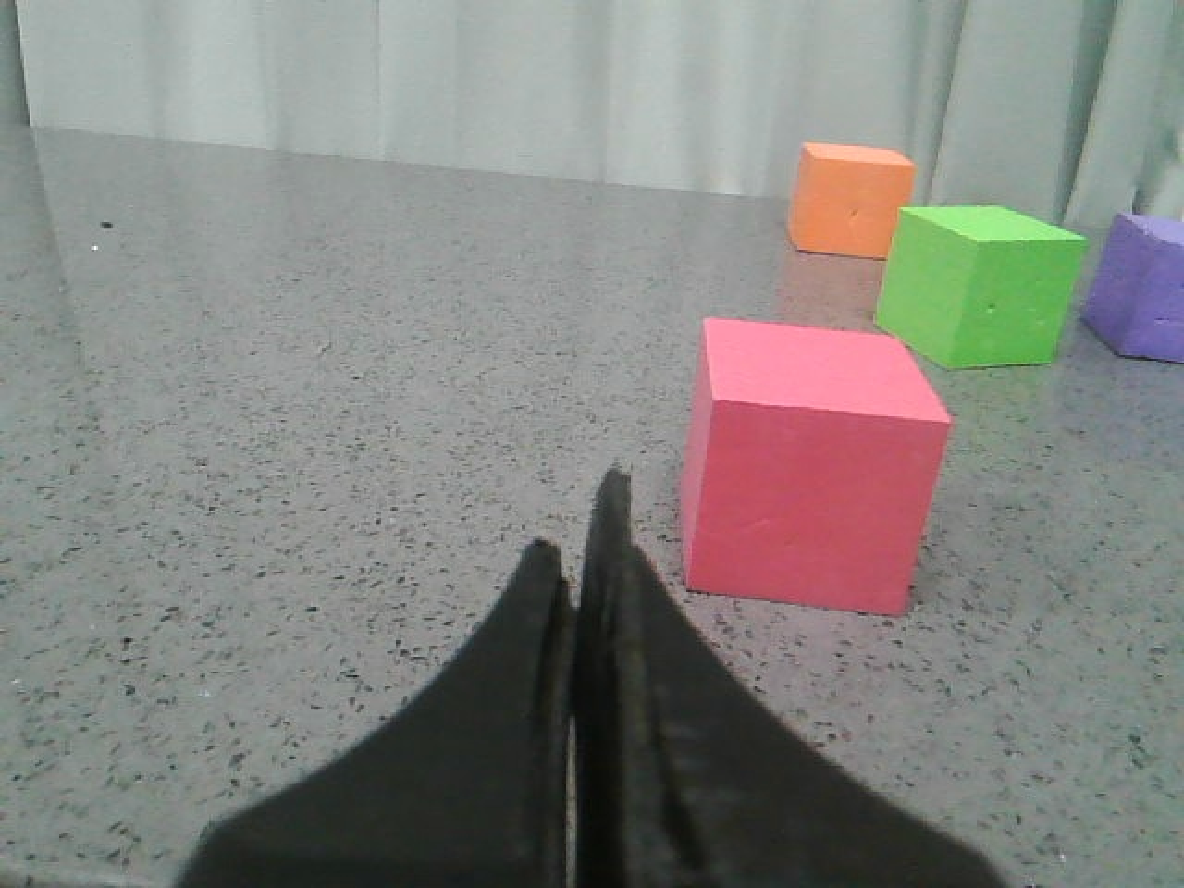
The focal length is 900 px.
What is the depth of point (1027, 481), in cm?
32.9
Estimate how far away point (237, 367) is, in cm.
36.4
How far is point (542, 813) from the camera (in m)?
0.064
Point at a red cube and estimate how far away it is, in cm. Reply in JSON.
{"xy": [820, 426], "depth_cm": 23.0}
